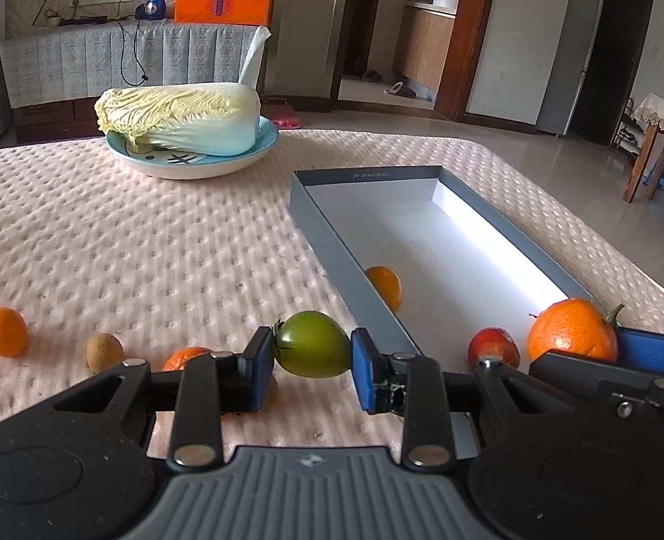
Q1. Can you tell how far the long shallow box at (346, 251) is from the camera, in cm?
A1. 26.2 cm or so.

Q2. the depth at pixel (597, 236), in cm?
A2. 44.8 cm, roughly.

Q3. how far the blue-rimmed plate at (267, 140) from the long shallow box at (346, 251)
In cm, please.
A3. The distance is about 23.3 cm.

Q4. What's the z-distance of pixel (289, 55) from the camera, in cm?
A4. Roughly 190.6 cm from the viewpoint.

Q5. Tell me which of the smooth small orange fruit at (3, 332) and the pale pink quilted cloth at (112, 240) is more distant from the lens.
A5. The pale pink quilted cloth is further.

